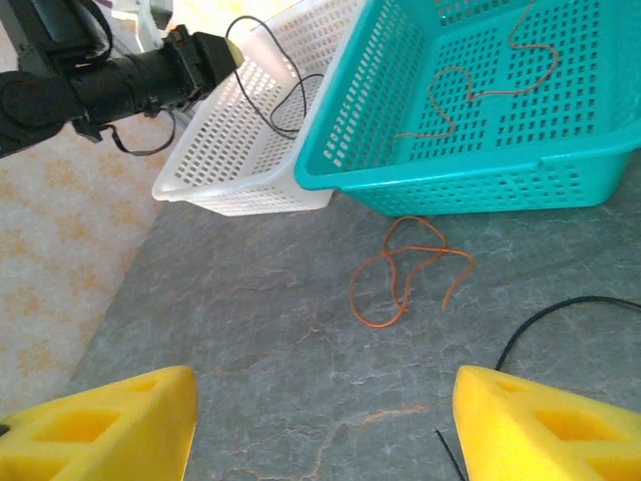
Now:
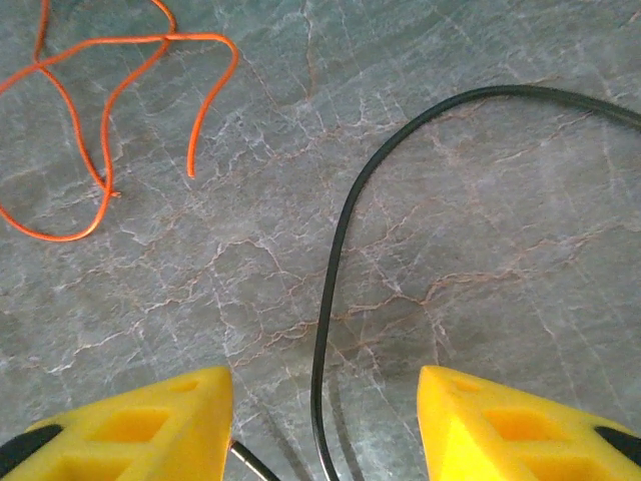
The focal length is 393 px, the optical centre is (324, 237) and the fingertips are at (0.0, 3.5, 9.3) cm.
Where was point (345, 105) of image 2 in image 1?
[521, 292]
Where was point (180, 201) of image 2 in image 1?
[431, 320]
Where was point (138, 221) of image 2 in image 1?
[410, 325]
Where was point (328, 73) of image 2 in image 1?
[514, 277]
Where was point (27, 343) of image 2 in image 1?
[345, 367]
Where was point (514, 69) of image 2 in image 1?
[614, 290]
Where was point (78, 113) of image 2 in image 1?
[395, 274]
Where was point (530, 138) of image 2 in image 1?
[619, 325]
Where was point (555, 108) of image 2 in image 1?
[635, 313]
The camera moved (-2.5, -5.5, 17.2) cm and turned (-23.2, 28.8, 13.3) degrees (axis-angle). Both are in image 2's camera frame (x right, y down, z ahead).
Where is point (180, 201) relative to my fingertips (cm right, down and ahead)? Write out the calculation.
Match in image 1: (431, 320)
Lens distortion: small
With the camera's turn undone = (431, 320) rotated by (23.2, -28.8, -13.3) degrees = (225, 153)
Disparity in y = 153 − 201 = -48 px
Pixels from centre = 153 − 237 = -84 px
Depth = (focal length × move down − pixels from centre × move ahead) ÷ disparity = (393 × (-5.5) − (-84) × 17.2) ÷ (-48) = (-2161.5 − (-1444.8)) ÷ (-48) = -716.7 ÷ (-48) = 14.9 cm
Right of the camera = (x − centre x) × depth ÷ focal length = (180 − 324) × 14.9 ÷ 393 = -5.5 cm
Down from the camera = (y − centre y) × depth ÷ focal length = (201 − 237) × 14.9 ÷ 393 = -1.4 cm
From the fingertips = (right, down, depth) − fingertips = (-5.5, -1.4, 14.9) − (0.0, 3.5, 9.3) = (-5.5, -4.9, 5.6) cm
Between the fingers? no
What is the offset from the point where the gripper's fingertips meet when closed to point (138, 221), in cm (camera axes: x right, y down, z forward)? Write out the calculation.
Match in image 1: (410, 325)
Lens distortion: small
With the camera's turn undone = (410, 325) rotated by (23.2, -28.8, -13.3) degrees = (206, 163)
Disparity in x = 206 − 138 = 68 px
Pixels from centre = 206 − 324 = -118 px
Depth = (focal length × move right − pixels from centre × move ahead) ÷ disparity = (393 × (-2.5) − (-118) × 17.2) ÷ 68 = (-982.5 − (-2029.6)) ÷ 68 = 1047.1 ÷ 68 = 15.4 cm
Right of the camera = (x − centre x) × depth ÷ focal length = (138 − 324) × 15.4 ÷ 393 = -7.3 cm
Down from the camera = (y − centre y) × depth ÷ focal length = (221 − 237) × 15.4 ÷ 393 = -0.6 cm
From the fingertips = (right, down, depth) − fingertips = (-7.3, -0.6, 15.4) − (0.0, 3.5, 9.3) = (-7.3, -4.1, 6.1) cm
Between the fingers? no
